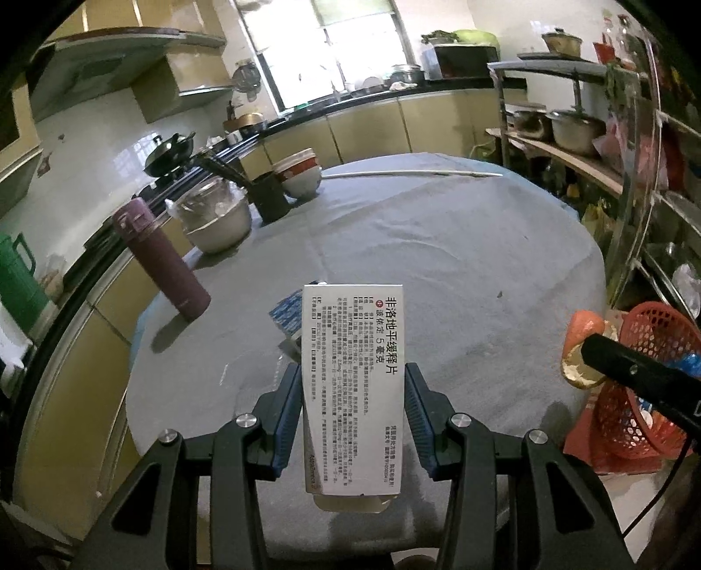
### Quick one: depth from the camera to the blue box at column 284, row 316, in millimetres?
275

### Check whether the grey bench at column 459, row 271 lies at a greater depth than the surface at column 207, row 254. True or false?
False

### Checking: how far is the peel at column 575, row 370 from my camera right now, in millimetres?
109

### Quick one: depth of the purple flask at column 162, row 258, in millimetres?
336

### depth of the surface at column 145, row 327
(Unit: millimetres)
441

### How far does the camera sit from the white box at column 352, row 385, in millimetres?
110

